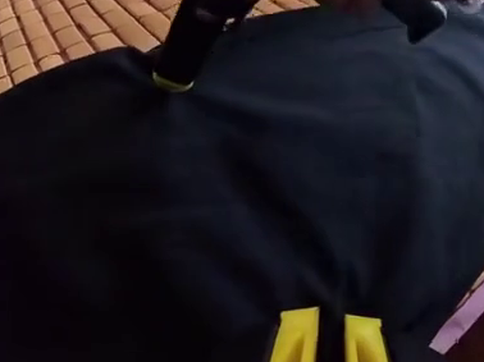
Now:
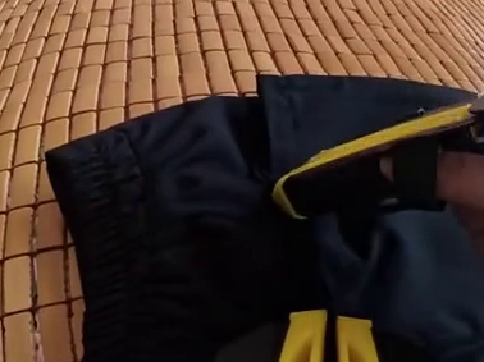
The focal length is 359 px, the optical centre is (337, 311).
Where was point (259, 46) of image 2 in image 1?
[46, 50]
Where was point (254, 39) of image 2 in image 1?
[40, 44]
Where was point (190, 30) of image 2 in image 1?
out of view
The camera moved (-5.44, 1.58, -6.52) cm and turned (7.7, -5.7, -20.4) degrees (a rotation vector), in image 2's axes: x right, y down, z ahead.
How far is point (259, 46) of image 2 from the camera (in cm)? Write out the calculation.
In image 1: (46, 50)
Lens distortion: too large to triangulate
Depth by eye ≈ 30.6 cm
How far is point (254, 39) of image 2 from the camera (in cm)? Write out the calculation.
In image 1: (40, 44)
Lens distortion: too large to triangulate
Depth by eye ≈ 30.8 cm
